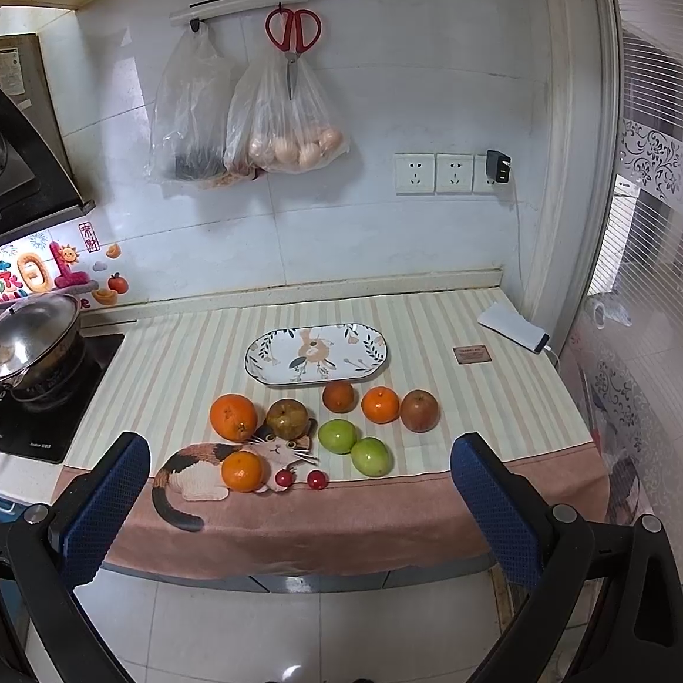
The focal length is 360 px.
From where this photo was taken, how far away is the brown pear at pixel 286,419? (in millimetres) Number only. 552
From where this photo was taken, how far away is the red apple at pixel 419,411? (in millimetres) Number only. 531
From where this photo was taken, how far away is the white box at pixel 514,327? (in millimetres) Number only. 690
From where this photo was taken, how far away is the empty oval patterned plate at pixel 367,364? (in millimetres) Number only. 677
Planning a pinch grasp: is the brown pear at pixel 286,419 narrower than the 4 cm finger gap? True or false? False.
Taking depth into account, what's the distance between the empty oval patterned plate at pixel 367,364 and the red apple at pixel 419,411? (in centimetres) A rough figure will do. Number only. 17
